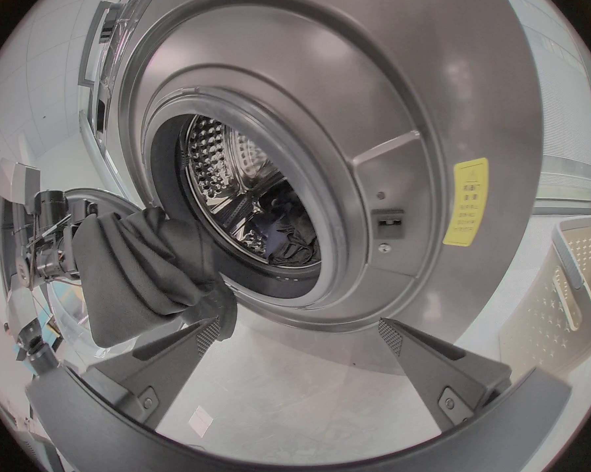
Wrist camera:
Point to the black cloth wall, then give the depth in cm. Black cloth wall not visible
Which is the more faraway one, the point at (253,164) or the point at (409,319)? The point at (253,164)
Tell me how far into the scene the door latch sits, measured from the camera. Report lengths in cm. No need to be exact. 10 cm
